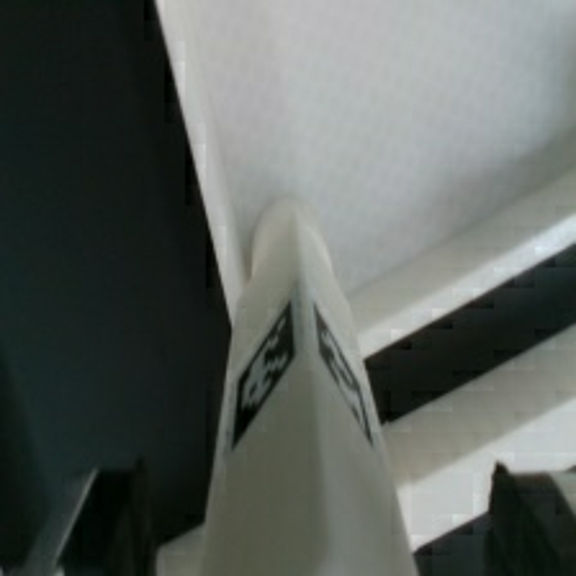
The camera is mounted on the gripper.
Say how far the point at <171, 412> is from the point at <207, 266>. Use inches.
1.8 inches.
Say how far the point at <430, 255> is from the point at <21, 394>. Use inches.
7.6 inches.
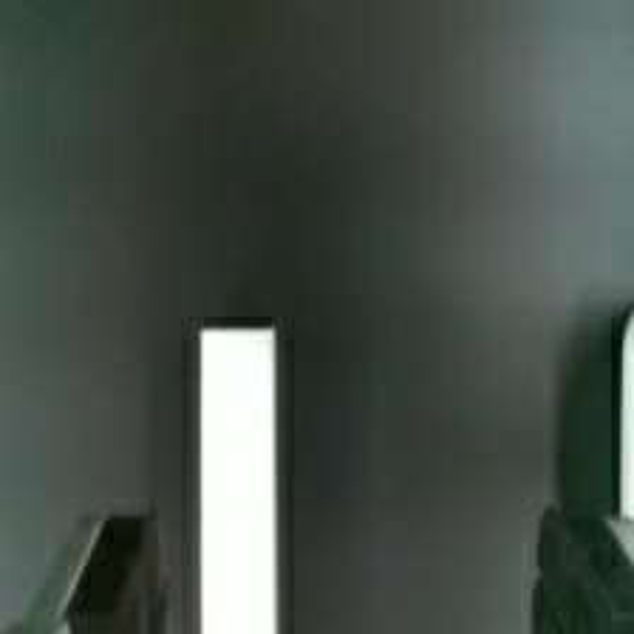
Say how far the point at <406, 434> is from the point at <440, 324>. Use inches.
1.1 inches.
Say how far the point at <408, 225> is from the point at <590, 355>. Use inches.
3.0 inches.
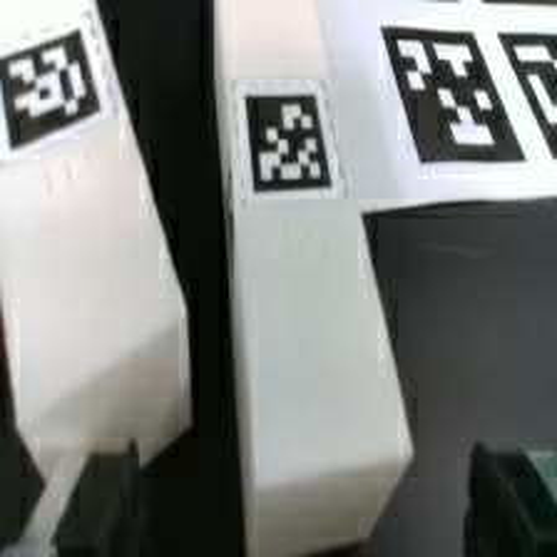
Say how far the point at <6, 483> is from the point at <498, 319>. Use inches.
5.6 inches.
Say how far the point at <145, 334> is from the point at <334, 416>. Use inches.
1.5 inches.
